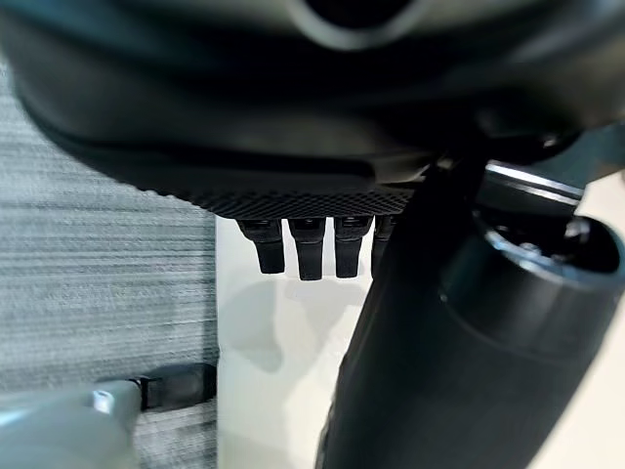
- How far into the scene is the surface at <450, 259>, counting from the camera (cm)? Just the number.
= 6.1
- Which sits further from the lens, the surface at <405, 191> or the surface at <150, 324>?
= surface at <150, 324>
- The surface at <208, 207> is how far from the camera (cm)? Just the number.
= 8.8
- Give an estimate of the distance between the surface at <383, 259> and the surface at <150, 324>. In cm, please. Just the number.
= 67.7
